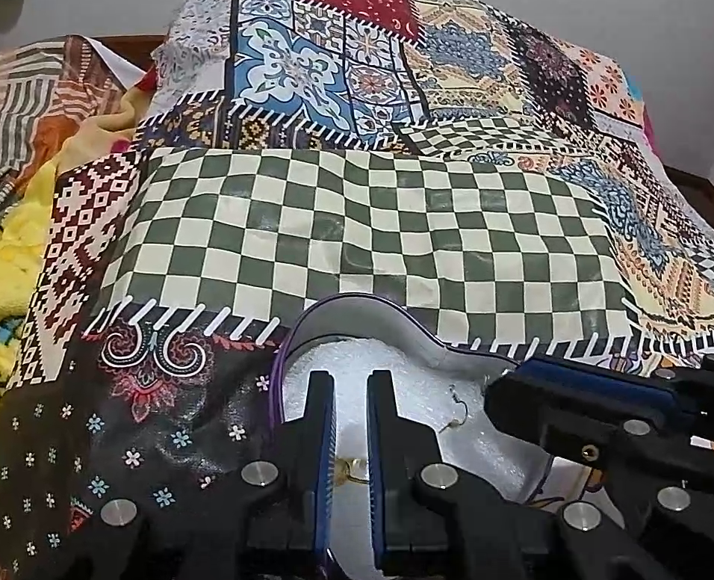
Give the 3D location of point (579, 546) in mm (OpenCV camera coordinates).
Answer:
(35, 41, 58)

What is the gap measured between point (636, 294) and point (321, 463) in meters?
0.208

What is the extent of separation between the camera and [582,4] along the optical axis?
3.850 ft

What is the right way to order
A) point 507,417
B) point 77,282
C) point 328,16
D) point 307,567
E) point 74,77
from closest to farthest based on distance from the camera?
point 307,567 < point 507,417 < point 77,282 < point 328,16 < point 74,77

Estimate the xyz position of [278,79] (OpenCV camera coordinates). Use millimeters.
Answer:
(-69, -184, 370)

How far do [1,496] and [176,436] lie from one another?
10.4 cm

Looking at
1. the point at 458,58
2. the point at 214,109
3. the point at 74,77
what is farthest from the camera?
the point at 74,77

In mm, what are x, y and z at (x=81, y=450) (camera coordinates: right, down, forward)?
(-96, 57, 134)

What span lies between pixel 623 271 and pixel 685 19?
5.768 feet

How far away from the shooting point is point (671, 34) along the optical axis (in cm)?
123.0

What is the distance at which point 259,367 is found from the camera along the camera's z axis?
0.556ft

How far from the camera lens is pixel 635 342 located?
0.644 ft

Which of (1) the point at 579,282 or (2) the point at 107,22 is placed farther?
(2) the point at 107,22

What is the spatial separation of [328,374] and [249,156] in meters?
0.139

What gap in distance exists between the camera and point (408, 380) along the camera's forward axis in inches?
6.50

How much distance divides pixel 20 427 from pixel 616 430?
0.717ft

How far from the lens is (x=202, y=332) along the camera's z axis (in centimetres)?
16.7

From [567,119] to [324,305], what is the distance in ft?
1.828

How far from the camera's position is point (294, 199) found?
211 mm

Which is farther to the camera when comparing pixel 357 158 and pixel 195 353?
pixel 357 158

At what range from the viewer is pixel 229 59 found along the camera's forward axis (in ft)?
1.203

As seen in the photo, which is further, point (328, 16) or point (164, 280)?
point (328, 16)

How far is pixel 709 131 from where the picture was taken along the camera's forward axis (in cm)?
159.2
